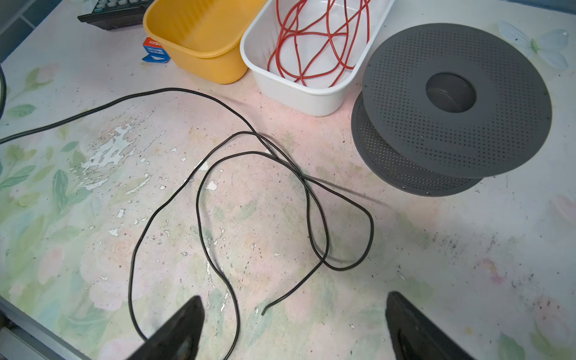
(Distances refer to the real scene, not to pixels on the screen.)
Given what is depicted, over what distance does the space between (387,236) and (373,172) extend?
0.081 meters

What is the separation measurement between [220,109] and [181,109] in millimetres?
66

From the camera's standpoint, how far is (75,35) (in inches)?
15.74

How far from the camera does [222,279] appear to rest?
0.810 ft

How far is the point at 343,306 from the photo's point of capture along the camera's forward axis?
0.234 metres

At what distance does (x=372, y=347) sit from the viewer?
0.221m

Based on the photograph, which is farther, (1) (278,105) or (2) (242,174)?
(1) (278,105)

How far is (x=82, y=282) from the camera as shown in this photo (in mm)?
261

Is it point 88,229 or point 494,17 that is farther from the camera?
point 494,17

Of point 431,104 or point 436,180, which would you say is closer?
point 431,104

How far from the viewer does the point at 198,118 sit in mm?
324

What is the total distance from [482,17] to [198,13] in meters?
0.501

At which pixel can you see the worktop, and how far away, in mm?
(436, 249), 246 mm

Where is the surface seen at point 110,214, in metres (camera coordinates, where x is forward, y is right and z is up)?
(0.285, -0.257, -0.035)

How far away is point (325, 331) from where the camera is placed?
0.228 meters

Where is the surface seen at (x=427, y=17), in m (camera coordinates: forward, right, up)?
(0.358, 0.237, 0.283)

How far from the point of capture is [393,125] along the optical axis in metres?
0.222

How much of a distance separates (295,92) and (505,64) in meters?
0.246

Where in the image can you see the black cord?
(368, 224)
